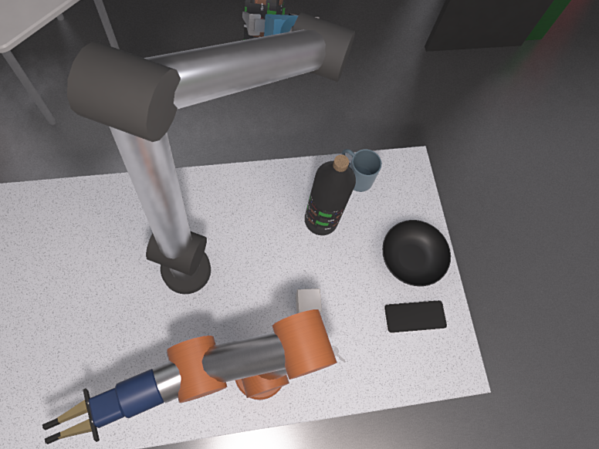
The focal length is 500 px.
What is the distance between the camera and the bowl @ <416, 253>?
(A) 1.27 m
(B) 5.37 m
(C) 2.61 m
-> (A)
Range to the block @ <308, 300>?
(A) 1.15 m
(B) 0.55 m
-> (A)
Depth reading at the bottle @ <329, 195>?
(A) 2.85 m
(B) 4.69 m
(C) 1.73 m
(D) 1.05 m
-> (D)
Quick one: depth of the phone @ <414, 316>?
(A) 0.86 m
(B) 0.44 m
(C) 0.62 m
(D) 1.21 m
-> (D)
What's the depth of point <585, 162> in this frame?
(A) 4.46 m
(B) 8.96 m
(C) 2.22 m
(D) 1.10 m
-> (C)
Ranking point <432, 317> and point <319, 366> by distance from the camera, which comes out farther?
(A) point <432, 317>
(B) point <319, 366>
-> (A)
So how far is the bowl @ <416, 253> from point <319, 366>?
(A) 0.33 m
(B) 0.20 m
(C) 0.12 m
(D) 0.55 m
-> (D)
